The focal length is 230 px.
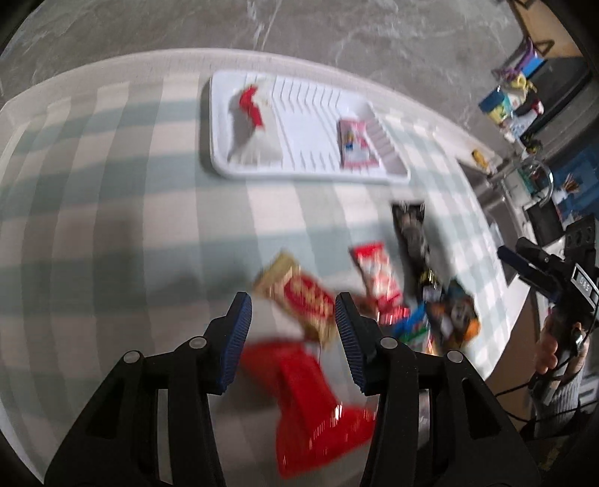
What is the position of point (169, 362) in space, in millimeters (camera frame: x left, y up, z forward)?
(44, -43, 68)

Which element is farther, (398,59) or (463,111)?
(463,111)

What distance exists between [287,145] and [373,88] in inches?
9.79

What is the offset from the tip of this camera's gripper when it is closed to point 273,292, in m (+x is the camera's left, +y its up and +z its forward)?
(0.015, -0.007, 0.065)

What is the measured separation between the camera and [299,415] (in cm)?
11.6

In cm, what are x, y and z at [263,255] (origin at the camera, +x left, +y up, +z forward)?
(2.5, -1.1, 20.7)

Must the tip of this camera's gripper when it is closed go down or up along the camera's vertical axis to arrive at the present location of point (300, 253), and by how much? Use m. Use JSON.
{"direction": "up", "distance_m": 0.025}

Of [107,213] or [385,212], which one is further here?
[385,212]

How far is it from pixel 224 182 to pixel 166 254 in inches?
3.62

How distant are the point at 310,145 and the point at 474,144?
2.513ft

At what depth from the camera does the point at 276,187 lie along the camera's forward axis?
0.240m

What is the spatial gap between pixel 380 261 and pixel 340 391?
0.145 m

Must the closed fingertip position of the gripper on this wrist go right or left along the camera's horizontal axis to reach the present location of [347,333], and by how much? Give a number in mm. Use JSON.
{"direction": "right", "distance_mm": 25}

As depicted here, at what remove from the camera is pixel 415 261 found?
0.262 meters

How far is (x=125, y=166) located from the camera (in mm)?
188

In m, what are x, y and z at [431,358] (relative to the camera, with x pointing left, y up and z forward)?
(-0.052, -0.043, 0.067)

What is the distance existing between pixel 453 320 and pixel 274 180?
0.939 ft

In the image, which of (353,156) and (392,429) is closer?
(392,429)

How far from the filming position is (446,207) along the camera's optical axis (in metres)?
0.364

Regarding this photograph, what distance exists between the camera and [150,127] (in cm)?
21.5

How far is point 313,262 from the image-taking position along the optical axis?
8.73 inches

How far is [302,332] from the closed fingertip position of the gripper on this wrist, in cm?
7.5

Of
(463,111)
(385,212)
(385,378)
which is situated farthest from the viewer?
(463,111)

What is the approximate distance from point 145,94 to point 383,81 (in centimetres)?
42.1

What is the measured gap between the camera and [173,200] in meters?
0.195

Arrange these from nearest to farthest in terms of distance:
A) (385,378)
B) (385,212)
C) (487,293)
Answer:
1. (385,378)
2. (385,212)
3. (487,293)

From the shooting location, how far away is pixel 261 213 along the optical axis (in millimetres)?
222
